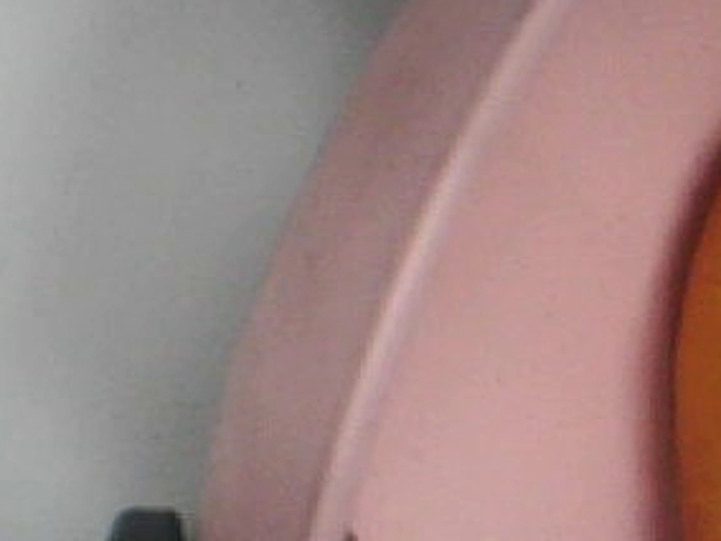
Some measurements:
Compute the norm of the vector from the pink plate at x=521, y=346 to pixel x=87, y=26.
1: 5.0 cm
2: 10.6 cm
2
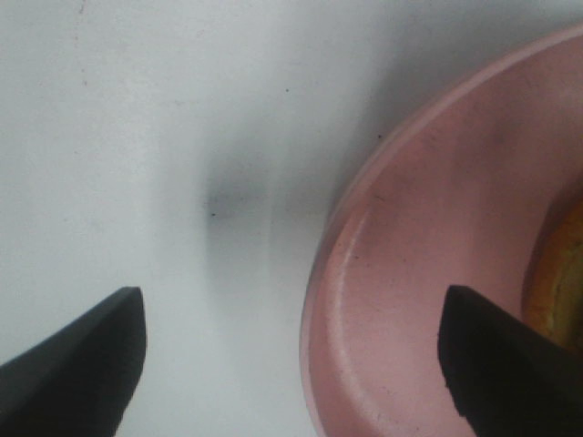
Compute the norm of the vector from the burger at x=557, y=273 to pixel x=33, y=401.
1: 15.1 cm
2: 6.9 cm
3: 3.2 cm
1
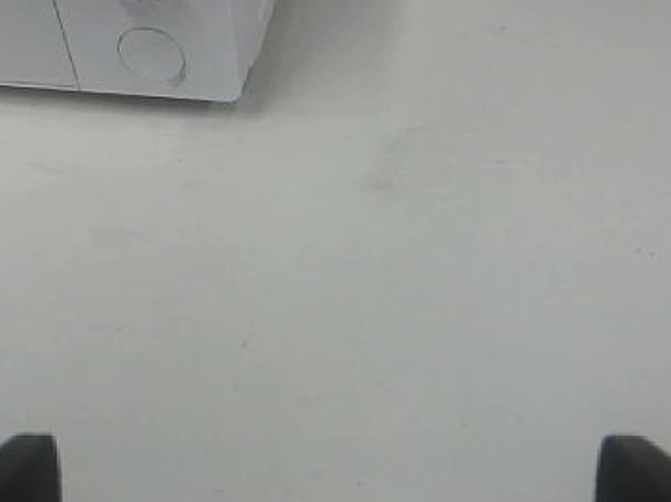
Compute the norm of the vector from pixel x=63, y=436 to the round button at x=154, y=57.
1: 14.8 cm
2: 21.3 cm
3: 10.3 cm
4: 30.5 cm
2
